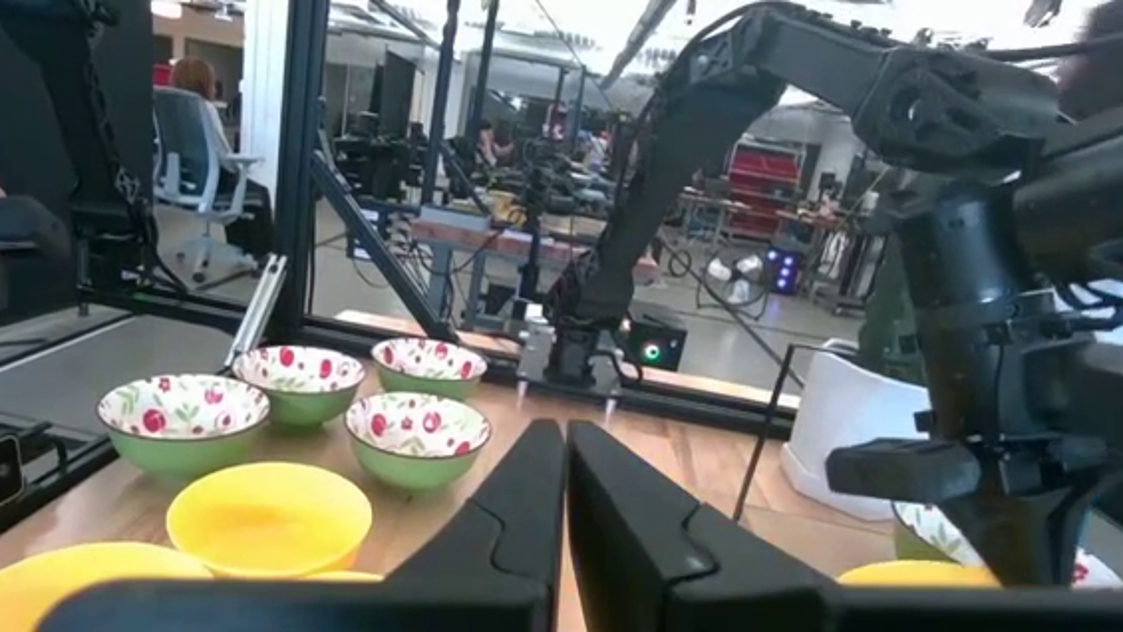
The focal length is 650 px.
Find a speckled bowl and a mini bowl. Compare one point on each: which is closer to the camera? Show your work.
Speckled bowl: pixel (927, 533), depth: about 39.0 cm
Mini bowl: pixel (424, 364), depth: about 62.5 cm
Depths: 39.0 < 62.5
Answer: speckled bowl
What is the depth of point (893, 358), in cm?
52.9
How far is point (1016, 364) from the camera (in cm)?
29.3
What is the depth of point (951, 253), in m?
0.308
